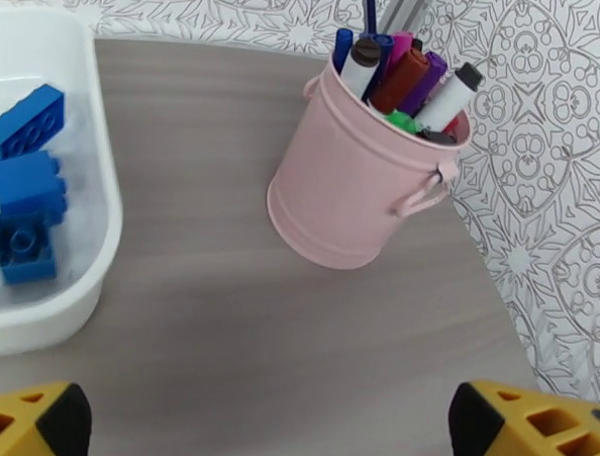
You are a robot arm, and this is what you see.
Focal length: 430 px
**Which one's nearer, the pink cup at x=353, y=185 or the spot at pixel x=501, y=432?
Options: the pink cup at x=353, y=185 | the spot at pixel x=501, y=432**
the spot at pixel x=501, y=432

**Which one's nearer, the spot at pixel x=173, y=416 or the spot at pixel x=540, y=237?
Options: the spot at pixel x=173, y=416 | the spot at pixel x=540, y=237**
the spot at pixel x=173, y=416

**Which one's nearer, the spot at pixel x=317, y=412 or the spot at pixel x=437, y=238?
Options: the spot at pixel x=317, y=412 | the spot at pixel x=437, y=238**
the spot at pixel x=317, y=412

